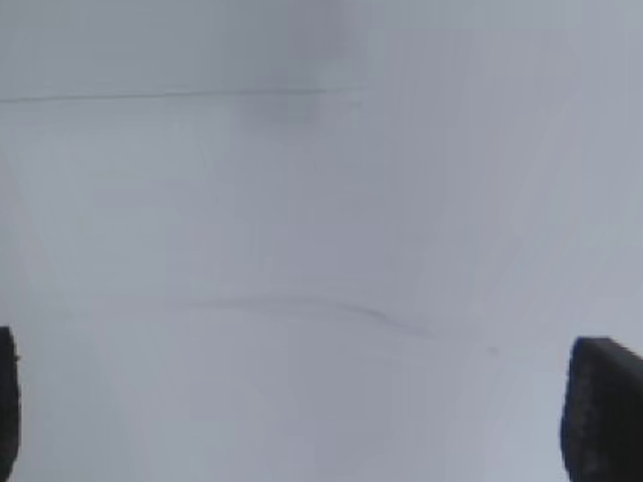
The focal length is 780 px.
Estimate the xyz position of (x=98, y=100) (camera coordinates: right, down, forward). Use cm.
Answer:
(-7.3, -4.6, 25.2)

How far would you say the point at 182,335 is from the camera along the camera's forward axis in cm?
26.1

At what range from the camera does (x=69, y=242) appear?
257 mm

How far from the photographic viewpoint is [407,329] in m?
0.259

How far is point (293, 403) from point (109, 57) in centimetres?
12.8

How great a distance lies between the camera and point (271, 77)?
250 millimetres

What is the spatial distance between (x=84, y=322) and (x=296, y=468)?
85mm

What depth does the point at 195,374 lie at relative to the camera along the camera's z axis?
0.262m

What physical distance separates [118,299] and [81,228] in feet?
0.086

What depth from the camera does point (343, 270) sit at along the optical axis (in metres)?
0.257

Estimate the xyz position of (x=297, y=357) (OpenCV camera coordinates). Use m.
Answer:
(-0.008, 0.038, 0.261)

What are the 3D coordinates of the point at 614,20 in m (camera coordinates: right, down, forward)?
(0.092, -0.069, 0.247)

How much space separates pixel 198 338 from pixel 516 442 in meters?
0.108

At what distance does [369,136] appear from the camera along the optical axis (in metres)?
0.252

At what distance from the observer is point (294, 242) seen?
0.842 ft

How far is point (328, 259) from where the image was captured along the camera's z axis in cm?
25.7

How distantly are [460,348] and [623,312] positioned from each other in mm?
53

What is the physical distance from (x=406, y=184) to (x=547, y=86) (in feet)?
0.177
